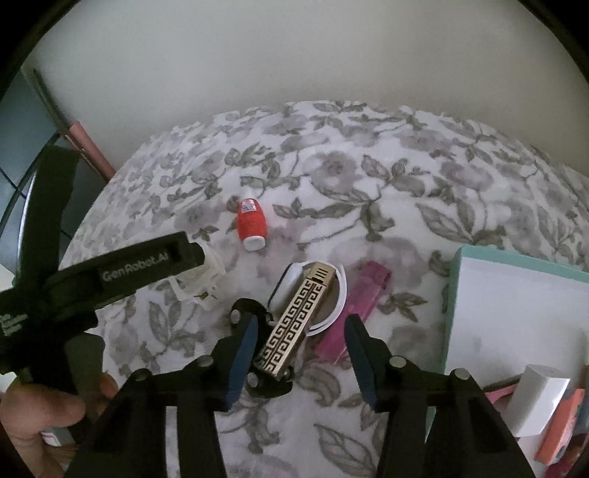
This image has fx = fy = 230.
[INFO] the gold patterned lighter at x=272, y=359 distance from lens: 0.11 m
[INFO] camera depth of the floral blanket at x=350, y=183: 0.22 m
